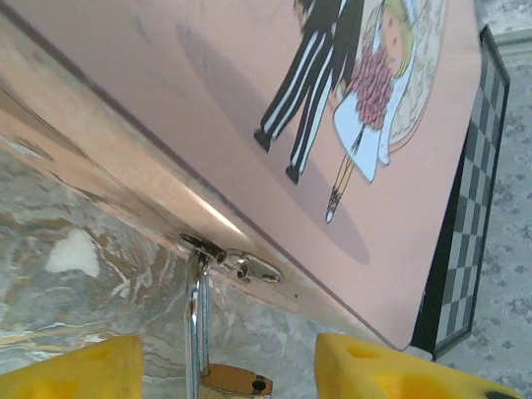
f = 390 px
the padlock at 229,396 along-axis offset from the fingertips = 2.4 cm
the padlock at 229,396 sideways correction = right by 0.1 cm
